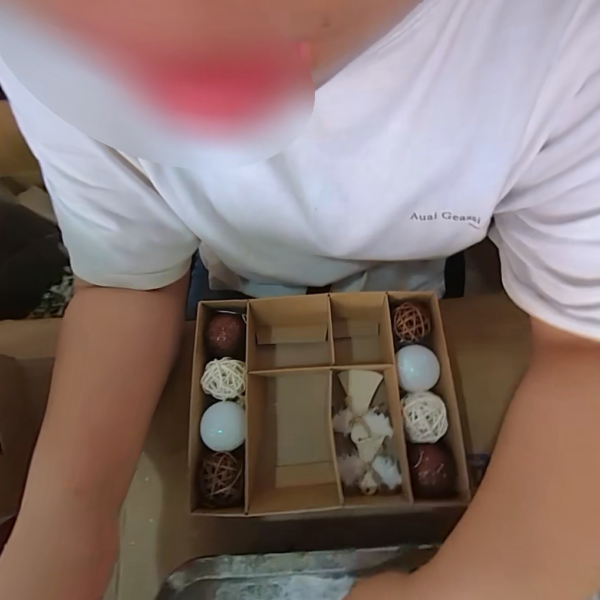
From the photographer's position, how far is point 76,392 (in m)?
0.247

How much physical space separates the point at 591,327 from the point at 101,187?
0.318m

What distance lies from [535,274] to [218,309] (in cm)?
23.7

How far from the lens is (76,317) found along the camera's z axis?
0.289 m

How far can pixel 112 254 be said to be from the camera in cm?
27.9

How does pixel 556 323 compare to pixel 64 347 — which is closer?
pixel 556 323

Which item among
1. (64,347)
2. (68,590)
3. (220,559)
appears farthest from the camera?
(64,347)

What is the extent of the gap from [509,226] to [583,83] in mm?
111

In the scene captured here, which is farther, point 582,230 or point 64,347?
point 64,347

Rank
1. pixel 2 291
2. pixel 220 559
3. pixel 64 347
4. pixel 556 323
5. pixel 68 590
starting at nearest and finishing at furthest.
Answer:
pixel 68 590 < pixel 556 323 < pixel 220 559 < pixel 64 347 < pixel 2 291

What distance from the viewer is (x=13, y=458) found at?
269 mm

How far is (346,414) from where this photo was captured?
30.5 centimetres

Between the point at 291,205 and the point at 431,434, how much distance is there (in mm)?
206

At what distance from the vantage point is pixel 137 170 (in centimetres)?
24.2

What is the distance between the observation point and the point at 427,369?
0.299 metres

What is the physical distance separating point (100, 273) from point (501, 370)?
372 mm

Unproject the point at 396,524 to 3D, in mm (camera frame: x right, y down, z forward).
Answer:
(83, 193, 306)

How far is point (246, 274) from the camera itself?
34.8 centimetres

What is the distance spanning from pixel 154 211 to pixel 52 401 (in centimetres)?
15.2

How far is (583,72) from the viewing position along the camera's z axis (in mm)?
150

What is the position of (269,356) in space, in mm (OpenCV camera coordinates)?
(-29, 52, 328)

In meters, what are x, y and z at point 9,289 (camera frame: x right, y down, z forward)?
(-0.593, -0.022, 0.728)
